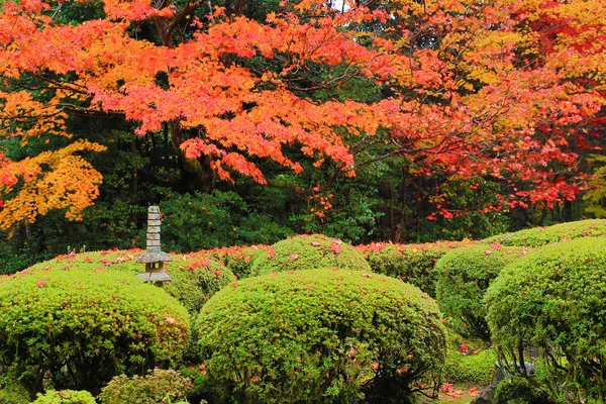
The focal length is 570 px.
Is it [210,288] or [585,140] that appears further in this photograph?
[585,140]

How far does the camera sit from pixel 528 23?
1427 centimetres

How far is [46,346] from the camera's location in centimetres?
342

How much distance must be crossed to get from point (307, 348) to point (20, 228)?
9583 mm

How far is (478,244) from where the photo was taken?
6.81m

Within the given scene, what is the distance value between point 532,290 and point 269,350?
1.62m

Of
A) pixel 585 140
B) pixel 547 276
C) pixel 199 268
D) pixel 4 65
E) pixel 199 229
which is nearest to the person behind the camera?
pixel 547 276

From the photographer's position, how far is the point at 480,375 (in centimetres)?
531

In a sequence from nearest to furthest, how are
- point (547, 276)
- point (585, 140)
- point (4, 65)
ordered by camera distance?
point (547, 276), point (4, 65), point (585, 140)

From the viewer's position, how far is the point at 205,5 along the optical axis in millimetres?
11695

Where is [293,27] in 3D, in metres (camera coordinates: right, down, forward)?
(-0.16, -2.83, 9.18)

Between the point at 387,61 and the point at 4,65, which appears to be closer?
the point at 4,65

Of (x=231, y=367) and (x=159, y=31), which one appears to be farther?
(x=159, y=31)

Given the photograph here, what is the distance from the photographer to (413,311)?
3.71 m

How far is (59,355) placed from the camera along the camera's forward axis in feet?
11.4

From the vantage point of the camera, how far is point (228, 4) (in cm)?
1200

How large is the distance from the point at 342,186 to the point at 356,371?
8.87 meters

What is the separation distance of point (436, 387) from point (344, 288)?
1157 mm

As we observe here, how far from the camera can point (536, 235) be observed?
689 cm

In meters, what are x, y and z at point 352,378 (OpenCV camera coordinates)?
(0.32, 1.13, 3.63)

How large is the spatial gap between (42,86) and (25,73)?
1.34 feet

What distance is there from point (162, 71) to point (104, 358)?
293 inches

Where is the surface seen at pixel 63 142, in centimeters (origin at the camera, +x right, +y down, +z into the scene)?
(-440, -108, 1036)
